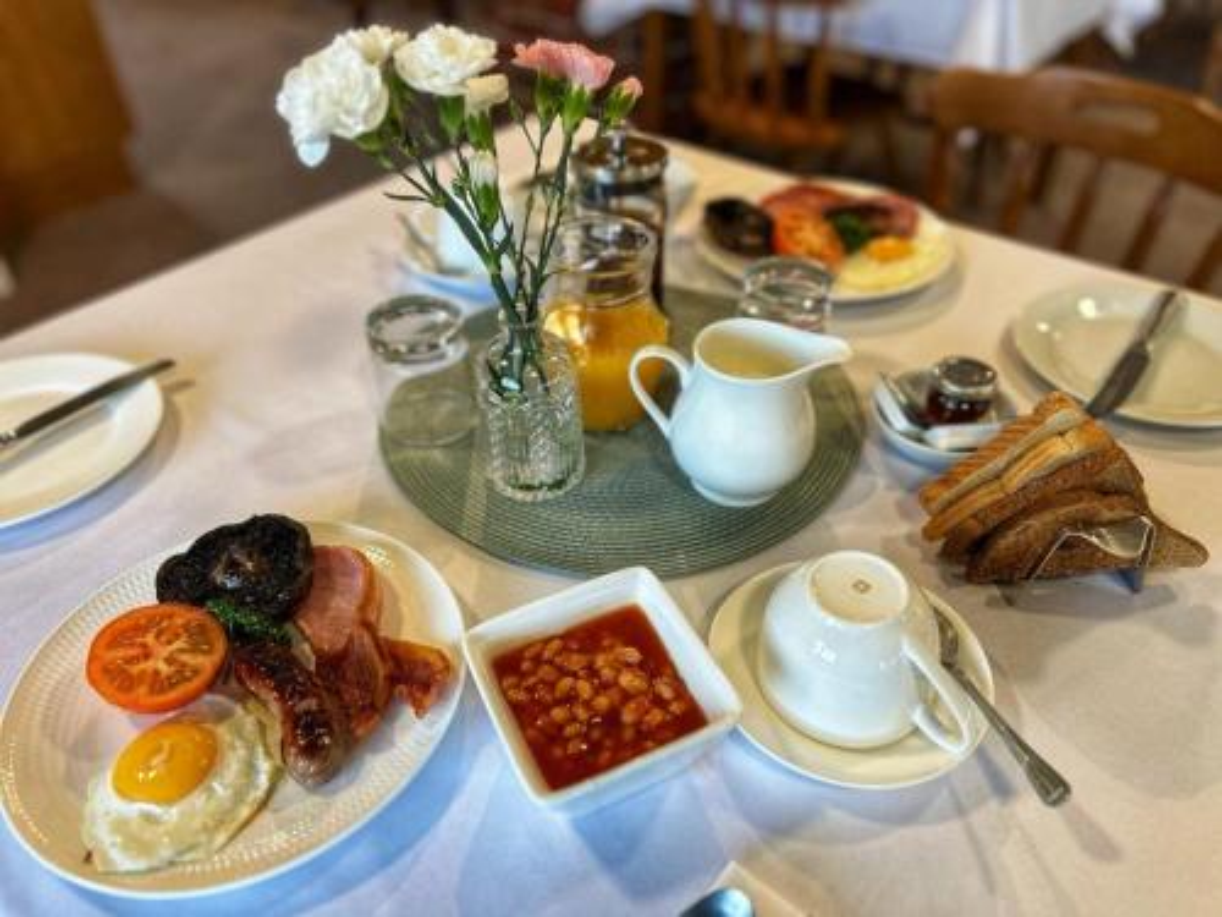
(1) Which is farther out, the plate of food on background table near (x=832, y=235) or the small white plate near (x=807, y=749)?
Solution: The plate of food on background table.
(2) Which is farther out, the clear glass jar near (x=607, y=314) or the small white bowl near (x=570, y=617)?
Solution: The clear glass jar.
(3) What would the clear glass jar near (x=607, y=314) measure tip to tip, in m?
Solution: 0.155 m.
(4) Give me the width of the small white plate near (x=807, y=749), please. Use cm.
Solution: 15.8 cm.
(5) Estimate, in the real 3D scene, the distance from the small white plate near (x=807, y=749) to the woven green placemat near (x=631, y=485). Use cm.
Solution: 25.7 cm.
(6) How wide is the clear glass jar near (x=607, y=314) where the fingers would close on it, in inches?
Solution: 3.3 in.
